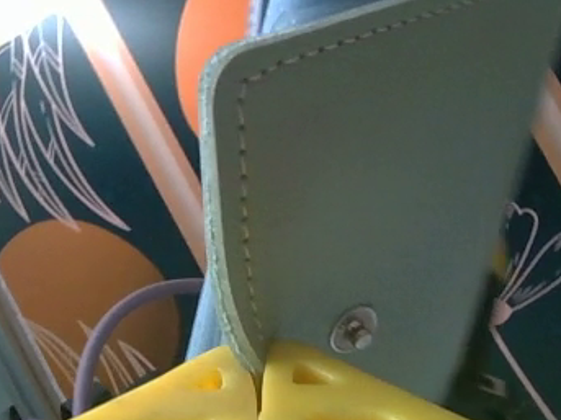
<question>Which is closest to the camera between pixel 282,169 and pixel 221,43? Use a full sentence.</question>
<answer>Of pixel 282,169 and pixel 221,43, the one in front from the camera's view is pixel 282,169.</answer>
<question>Say the depth of pixel 347,293. Use a full sentence.</question>
<answer>The camera is separated from pixel 347,293 by 11.4 cm.</answer>
<question>Could you tell me how far apart pixel 537,255 and pixel 347,293 really are? Use a full sentence.</question>
<answer>The Euclidean distance from pixel 537,255 to pixel 347,293 measures 56.3 cm.</answer>
<question>How far off is pixel 326,111 from whoever took this picture? Use a full sentence.</question>
<answer>As far as I can tell, pixel 326,111 is 9.1 cm from the camera.</answer>
